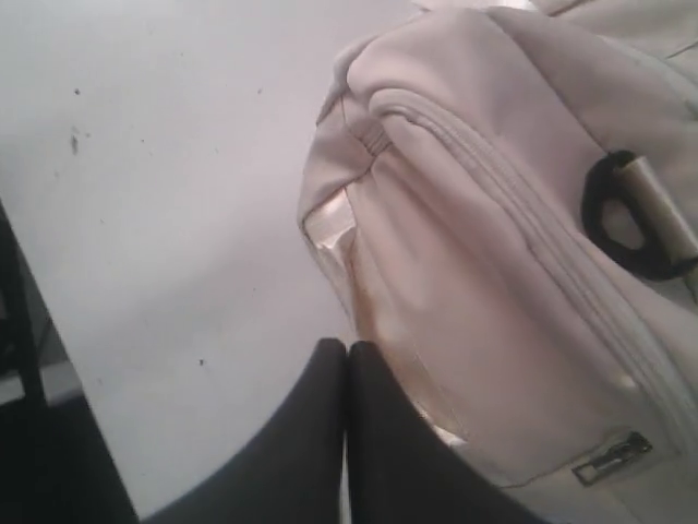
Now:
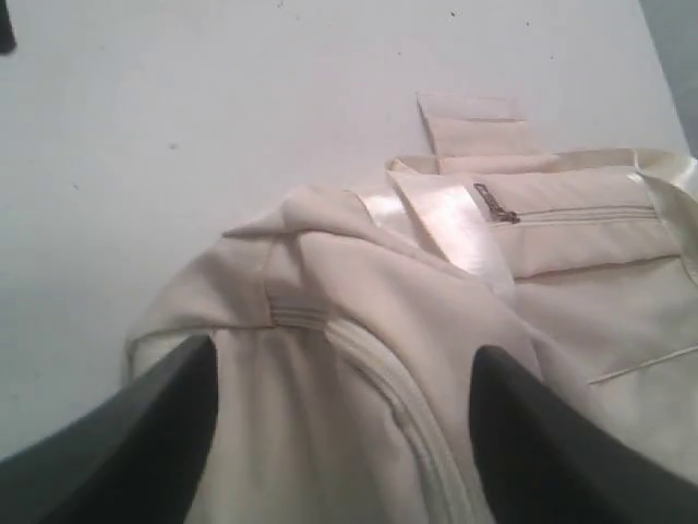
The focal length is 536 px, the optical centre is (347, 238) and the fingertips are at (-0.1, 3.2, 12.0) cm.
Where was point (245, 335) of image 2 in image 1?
[366, 177]
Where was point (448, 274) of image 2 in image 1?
[434, 15]
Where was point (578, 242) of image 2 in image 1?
out of view
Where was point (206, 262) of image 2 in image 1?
[316, 147]
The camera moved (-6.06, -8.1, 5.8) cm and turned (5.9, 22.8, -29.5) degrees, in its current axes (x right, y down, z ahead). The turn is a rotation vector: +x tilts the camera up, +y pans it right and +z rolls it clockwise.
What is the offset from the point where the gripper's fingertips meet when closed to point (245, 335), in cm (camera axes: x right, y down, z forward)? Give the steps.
Match in image 1: (366, 177)
Lens distortion: small
With the camera's turn undone = (366, 177) rotated by (-5.9, -22.8, 29.5) degrees = (170, 191)
Shift in y = 191 - 335 = -144 px
Pixels from centre = 191 - 238 = -47 px
Depth = (focal length × move down - pixels from centre × move ahead) / shift = (536 × (-8.1) - (-47) × 5.8) / (-144) = (-4341.6 - (-272.6)) / (-144) = -4069 / (-144) = 28.3 cm
Right of the camera = (x - centre x) × depth / focal length = (245 - 347) × 28.3 / 536 = -5.4 cm
Down from the camera = (y - centre y) × depth / focal length = (335 - 238) × 28.3 / 536 = 5.1 cm
From the fingertips = (right, down, depth) - fingertips = (-5.4, 5.1, 28.3) - (-0.1, 3.2, 12.0) = (-5.3, 1.9, 16.3) cm
Between the fingers? no
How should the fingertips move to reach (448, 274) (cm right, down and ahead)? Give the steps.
Match in image 1: (434, 15)
Lens distortion: small
With the camera's turn undone = (434, 15) rotated by (-5.9, -22.8, 29.5) degrees = (309, 94)
Shift in y = 94 - 274 = -180 px
Pixels from centre = 94 - 238 = -144 px
Depth = (focal length × move down - pixels from centre × move ahead) / shift = (536 × (-8.1) - (-144) × 5.8) / (-180) = (-4341.6 - (-835.2)) / (-180) = -3506.4 / (-180) = 19.5 cm
Right of the camera = (x - centre x) × depth / focal length = (448 - 347) × 19.5 / 536 = 3.7 cm
Down from the camera = (y - centre y) × depth / focal length = (274 - 238) × 19.5 / 536 = 1.3 cm
From the fingertips = (right, down, depth) - fingertips = (3.7, 1.3, 19.5) - (-0.1, 3.2, 12.0) = (3.8, -1.9, 7.5) cm
Between the fingers? no
